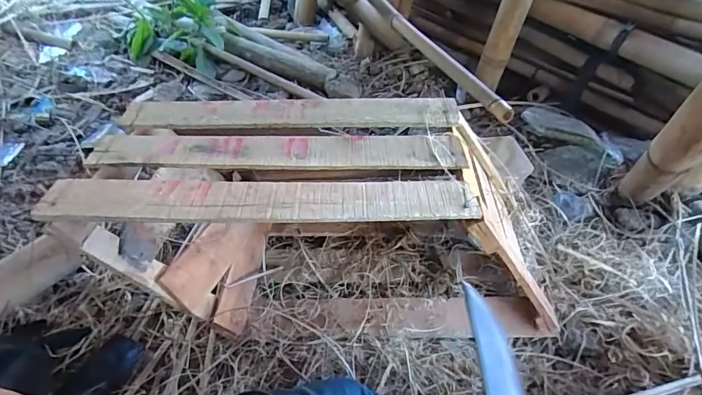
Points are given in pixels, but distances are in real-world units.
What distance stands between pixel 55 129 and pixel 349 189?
3.430 ft

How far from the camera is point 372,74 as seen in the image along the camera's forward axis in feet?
4.999

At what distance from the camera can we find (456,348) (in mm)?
772

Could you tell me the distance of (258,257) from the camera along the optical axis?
856mm

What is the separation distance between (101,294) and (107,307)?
1.37 inches

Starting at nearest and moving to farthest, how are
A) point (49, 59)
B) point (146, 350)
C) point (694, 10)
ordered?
point (146, 350)
point (694, 10)
point (49, 59)

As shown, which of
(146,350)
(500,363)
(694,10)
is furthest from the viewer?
(694,10)

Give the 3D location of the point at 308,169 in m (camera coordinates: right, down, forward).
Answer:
(-0.066, -0.043, 0.654)

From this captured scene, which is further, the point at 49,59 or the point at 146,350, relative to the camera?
the point at 49,59

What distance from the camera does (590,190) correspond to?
1.136 metres

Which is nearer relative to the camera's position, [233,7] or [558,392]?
[558,392]

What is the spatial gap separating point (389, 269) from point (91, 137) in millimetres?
928

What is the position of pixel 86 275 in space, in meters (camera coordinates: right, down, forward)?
(-0.521, 0.154, 0.833)

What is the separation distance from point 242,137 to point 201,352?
0.387 m

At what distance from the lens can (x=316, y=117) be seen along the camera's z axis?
743mm

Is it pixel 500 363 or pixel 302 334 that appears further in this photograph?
pixel 302 334

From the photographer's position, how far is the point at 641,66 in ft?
4.013

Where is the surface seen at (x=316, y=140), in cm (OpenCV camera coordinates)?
(-5.7, -9.6, 71.2)

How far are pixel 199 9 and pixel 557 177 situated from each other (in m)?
1.316

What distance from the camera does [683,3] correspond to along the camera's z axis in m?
1.177

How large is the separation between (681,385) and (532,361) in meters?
0.220

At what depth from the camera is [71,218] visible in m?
0.566

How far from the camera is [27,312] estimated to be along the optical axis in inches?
30.40
